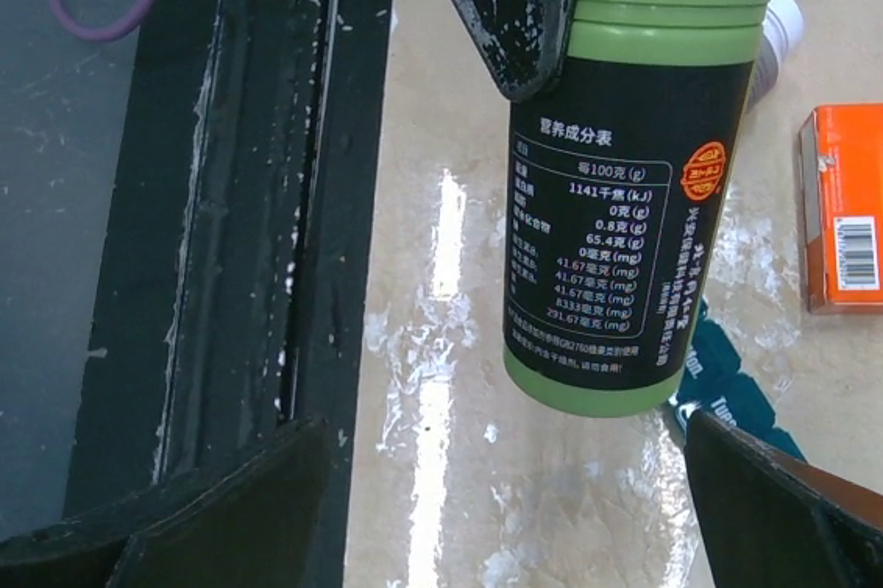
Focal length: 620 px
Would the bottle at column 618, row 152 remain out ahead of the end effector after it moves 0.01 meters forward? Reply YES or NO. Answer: YES
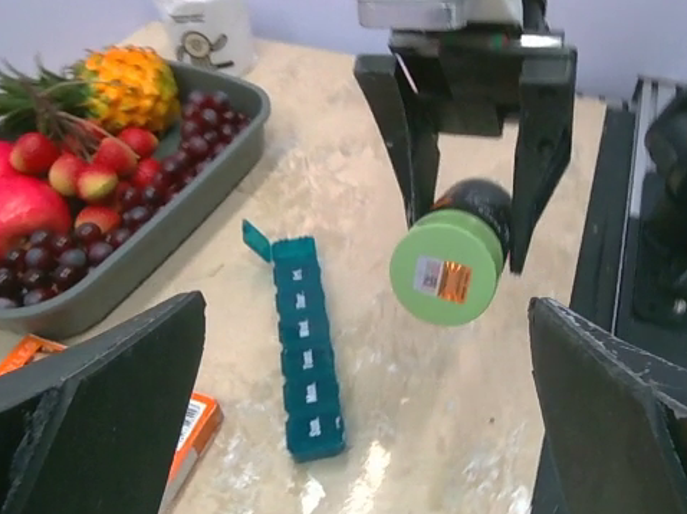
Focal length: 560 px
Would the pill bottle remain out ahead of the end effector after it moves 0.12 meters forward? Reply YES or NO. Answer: NO
